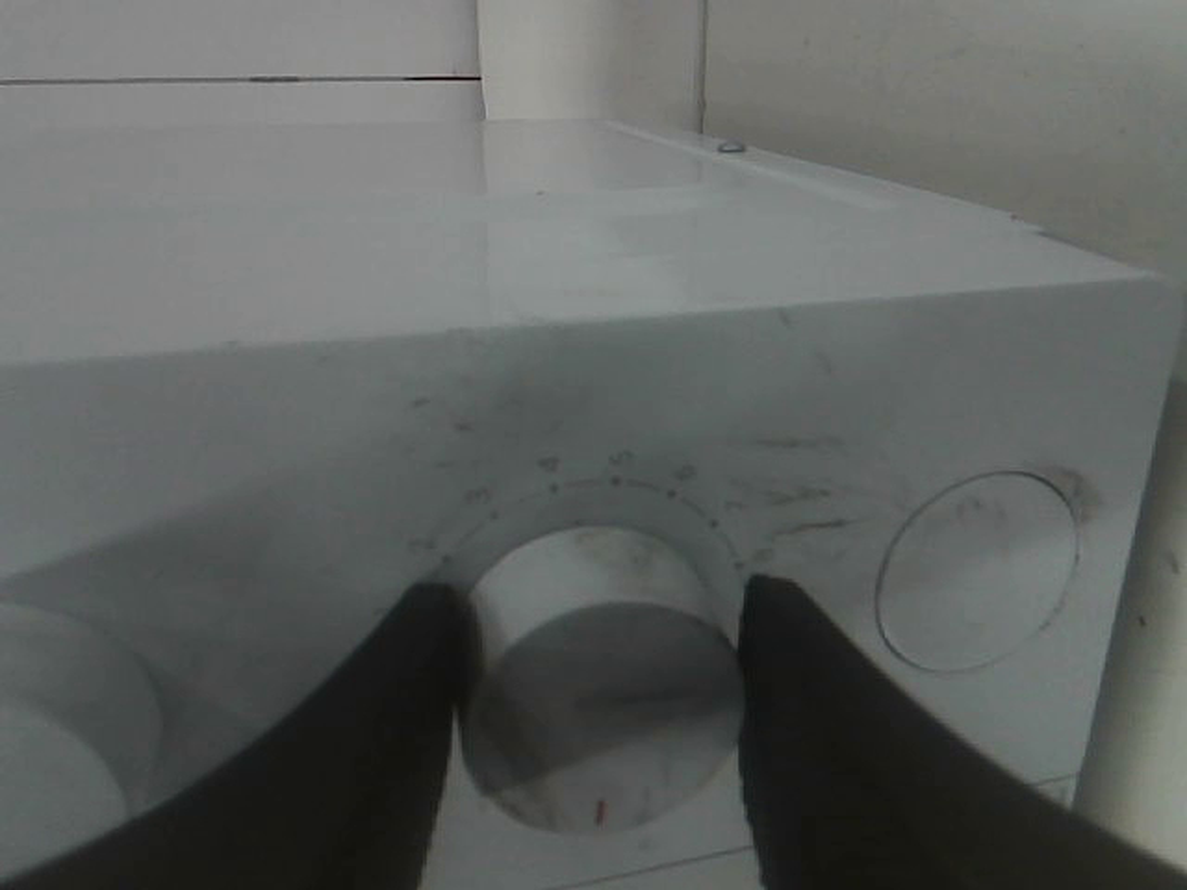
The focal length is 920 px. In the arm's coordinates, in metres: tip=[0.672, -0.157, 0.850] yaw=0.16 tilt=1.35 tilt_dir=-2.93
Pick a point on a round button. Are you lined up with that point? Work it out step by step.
Round button: at (978, 570)
Spot straight below the gripper: (593, 648)
Gap right in the picture ≈ -0.010 m (as if seen from straight overhead; perspective puts the point's pixel right of the landing spot)
Gap up in the picture ≈ -0.004 m
Picture right, in the arm's axes = (cos(yaw), sin(yaw)) = (cos(0.16), sin(0.16)) = (0.987, 0.159)
Picture up, in the arm's axes = (-sin(yaw), cos(yaw)) = (-0.159, 0.987)
Move = gap right × picture right + gap up × picture up = -0.010 × (0.987, 0.159) + (-0.004) × (-0.159, 0.987) = (-0.009, -0.006) m
Target = tip + move = (0.672, -0.157) + (-0.009, -0.006) = (0.663, -0.163) m
Length of the move = √((-0.009)² + (-0.006)²) = 0.011 m
Lined up (within 0.02 m)? 0.011 < 0.02, so yes
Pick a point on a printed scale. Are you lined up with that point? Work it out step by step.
Printed scale: at (612, 466)
Spot straight below the gripper: (593, 648)
Gap right in the picture ≈ -0.011 m (as if seen from straight overhead; perspective puts the point's pixel right of the landing spot)
Gap up in the picture ≈ 0.020 m
Picture right, in the arm's axes = (cos(yaw), sin(yaw)) = (cos(0.16), sin(0.16)) = (0.987, 0.159)
Picture up, in the arm's axes = (-sin(yaw), cos(yaw)) = (-0.159, 0.987)
Move = gap right × picture right + gap up × picture up = -0.011 × (0.987, 0.159) + 0.020 × (-0.159, 0.987) = (-0.014, 0.018) m
Target = tip + move = (0.672, -0.157) + (-0.014, 0.018) = (0.658, -0.139) m
Length of the move = √((-0.014)² + 0.018²) = 0.023 m
Lined up (within 0.02 m)? 0.023 ≥ 0.02, so no
